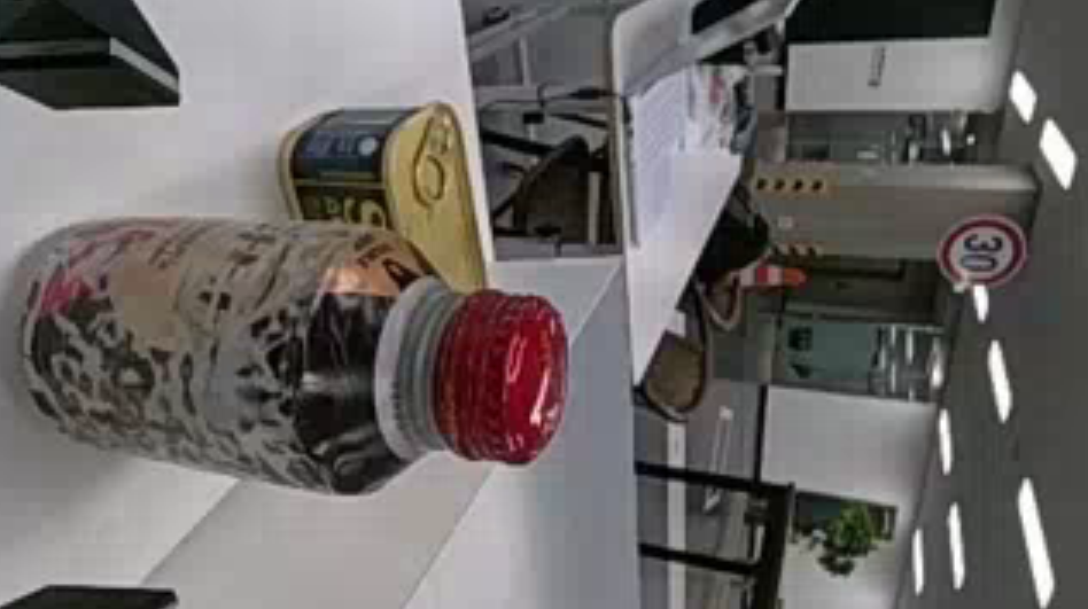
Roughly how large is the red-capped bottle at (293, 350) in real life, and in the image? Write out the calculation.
Physical size ≈ 13.1 cm
Edge pixels: (24, 306), (564, 396)
Apparent size = sqrt((564 - 24)^2 + (396 - 306)^2) = 547 px
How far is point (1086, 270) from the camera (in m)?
5.374
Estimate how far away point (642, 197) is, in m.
1.168
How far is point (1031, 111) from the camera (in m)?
7.261
